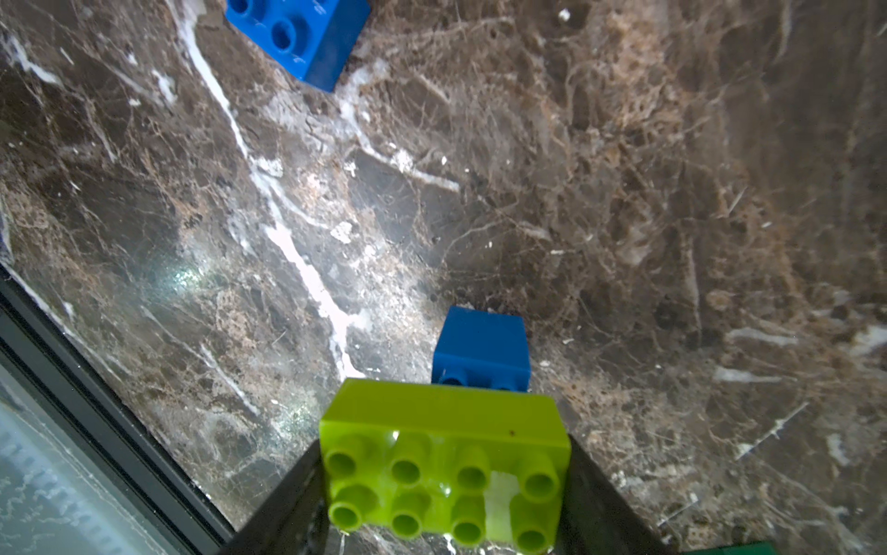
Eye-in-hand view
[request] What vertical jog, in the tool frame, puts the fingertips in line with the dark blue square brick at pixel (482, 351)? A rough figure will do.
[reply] Jog 20 mm up.
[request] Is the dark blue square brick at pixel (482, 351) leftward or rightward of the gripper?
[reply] I'm going with right.
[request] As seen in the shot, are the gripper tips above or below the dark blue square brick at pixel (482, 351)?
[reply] The gripper tips appear below the dark blue square brick at pixel (482, 351) in the shot.
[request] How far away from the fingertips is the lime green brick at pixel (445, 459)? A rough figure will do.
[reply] Distance is 23 mm.
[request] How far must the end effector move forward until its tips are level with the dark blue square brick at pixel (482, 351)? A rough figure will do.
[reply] It's 20 mm.
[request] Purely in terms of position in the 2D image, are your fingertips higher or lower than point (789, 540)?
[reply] The fingertips are higher in the 2D image.
